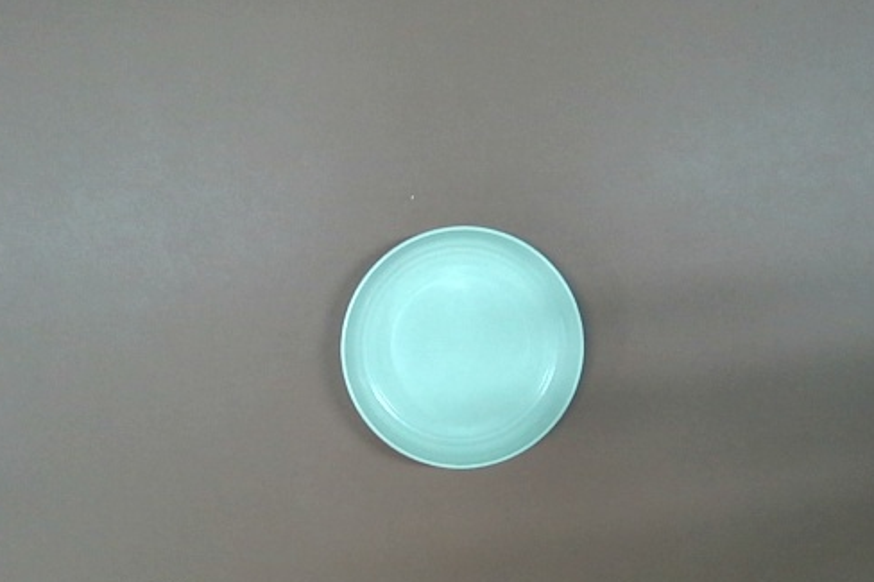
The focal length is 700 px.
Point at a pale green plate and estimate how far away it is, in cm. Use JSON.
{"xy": [462, 335], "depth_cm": 53.2}
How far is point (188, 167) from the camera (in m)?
0.509
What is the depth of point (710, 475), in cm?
54.8
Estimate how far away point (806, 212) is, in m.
0.512
